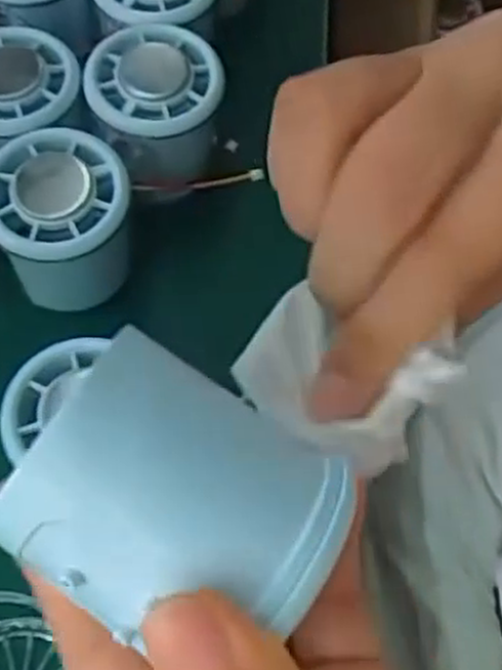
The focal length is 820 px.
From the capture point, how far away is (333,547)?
5.73 inches

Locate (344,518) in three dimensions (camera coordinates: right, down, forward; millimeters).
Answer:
(17, 33, 149)

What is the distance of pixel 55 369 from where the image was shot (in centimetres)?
27.5

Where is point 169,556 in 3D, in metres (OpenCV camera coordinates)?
(-0.014, 0.039, 0.140)

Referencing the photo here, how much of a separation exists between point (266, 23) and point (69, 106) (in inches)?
15.18

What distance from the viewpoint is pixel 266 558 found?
0.14 m

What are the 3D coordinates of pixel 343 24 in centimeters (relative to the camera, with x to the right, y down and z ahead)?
(8.1, -27.8, 75.5)

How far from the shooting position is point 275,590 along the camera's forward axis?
0.14 metres

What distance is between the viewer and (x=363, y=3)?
741 millimetres

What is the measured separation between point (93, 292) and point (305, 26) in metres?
0.43

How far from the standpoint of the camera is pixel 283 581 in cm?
14.1

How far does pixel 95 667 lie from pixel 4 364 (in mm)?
200

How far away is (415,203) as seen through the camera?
17.2 cm

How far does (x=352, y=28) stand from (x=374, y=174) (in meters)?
0.64

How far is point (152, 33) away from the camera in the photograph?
35.0cm

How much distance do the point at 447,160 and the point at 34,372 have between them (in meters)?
0.16

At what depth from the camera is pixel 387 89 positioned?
183 millimetres
